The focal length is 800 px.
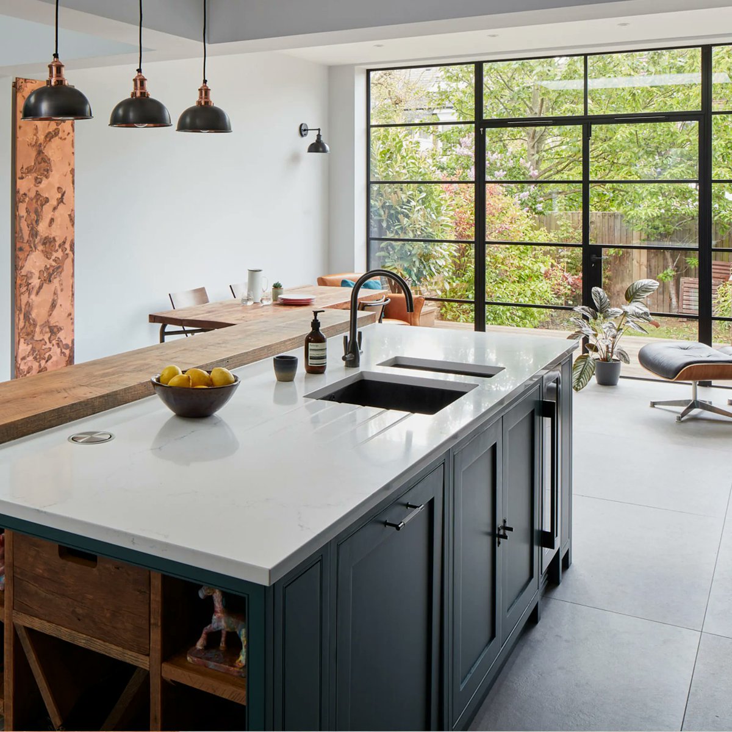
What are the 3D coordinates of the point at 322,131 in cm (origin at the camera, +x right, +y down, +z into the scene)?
(-46, -246, 840)

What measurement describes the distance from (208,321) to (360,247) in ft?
12.5

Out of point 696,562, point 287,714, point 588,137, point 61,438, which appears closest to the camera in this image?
point 287,714

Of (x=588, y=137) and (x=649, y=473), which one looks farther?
(x=588, y=137)

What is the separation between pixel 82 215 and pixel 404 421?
4.23 metres

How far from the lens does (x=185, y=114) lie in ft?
10.9

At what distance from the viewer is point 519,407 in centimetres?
258

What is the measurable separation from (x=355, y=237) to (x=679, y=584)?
5981 millimetres

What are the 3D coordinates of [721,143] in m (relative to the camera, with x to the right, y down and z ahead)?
(3.07, -1.92, 6.91)

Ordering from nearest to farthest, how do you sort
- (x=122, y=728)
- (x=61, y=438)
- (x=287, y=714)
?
1. (x=287, y=714)
2. (x=122, y=728)
3. (x=61, y=438)

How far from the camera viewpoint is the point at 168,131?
6.32 meters

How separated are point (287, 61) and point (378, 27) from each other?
171 inches

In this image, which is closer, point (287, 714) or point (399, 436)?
point (287, 714)

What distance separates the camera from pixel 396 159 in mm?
8445

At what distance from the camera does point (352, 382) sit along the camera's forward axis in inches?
107

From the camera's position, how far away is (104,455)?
1.83m

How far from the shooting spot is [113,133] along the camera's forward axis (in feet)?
19.0

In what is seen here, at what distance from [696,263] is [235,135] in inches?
167

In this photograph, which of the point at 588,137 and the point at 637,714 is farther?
the point at 588,137

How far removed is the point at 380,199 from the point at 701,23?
3.54 m

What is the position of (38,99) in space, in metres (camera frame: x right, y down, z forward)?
(-1.07, -0.88, 2.63)

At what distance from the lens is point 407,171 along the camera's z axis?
8414 millimetres

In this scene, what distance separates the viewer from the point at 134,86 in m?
2.90
